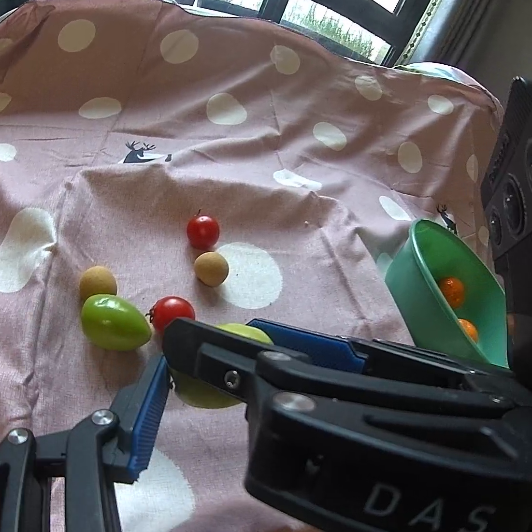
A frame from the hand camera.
If the robot clears objects from left to right in the image, which does it pick first, the green fruit near (111, 323) or the red fruit near (203, 229)? Format: JSON -> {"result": "the green fruit"}
For a time-of-flight sensor at the lens, would the green fruit near (111, 323) or the red fruit near (203, 229) return its echo later? Answer the green fruit near (111, 323) or the red fruit near (203, 229). Format: JSON -> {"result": "the red fruit"}
If the green fruit near (111, 323) slides left in the image, does the sideways gap between it and the red fruit near (203, 229) get smaller? Format: JSON -> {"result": "no"}
